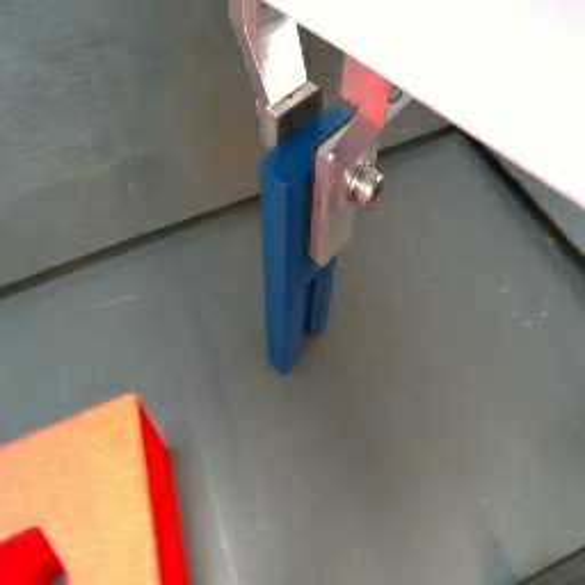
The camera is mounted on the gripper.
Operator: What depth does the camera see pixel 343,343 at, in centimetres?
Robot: Approx. 20.4 centimetres
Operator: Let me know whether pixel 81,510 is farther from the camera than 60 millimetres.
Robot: Yes
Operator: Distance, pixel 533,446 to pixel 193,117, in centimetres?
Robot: Approx. 23.7 centimetres
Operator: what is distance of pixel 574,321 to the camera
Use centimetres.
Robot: Approx. 21.3 centimetres
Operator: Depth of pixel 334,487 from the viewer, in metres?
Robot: Approx. 0.169 metres
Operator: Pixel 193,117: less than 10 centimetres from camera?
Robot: No
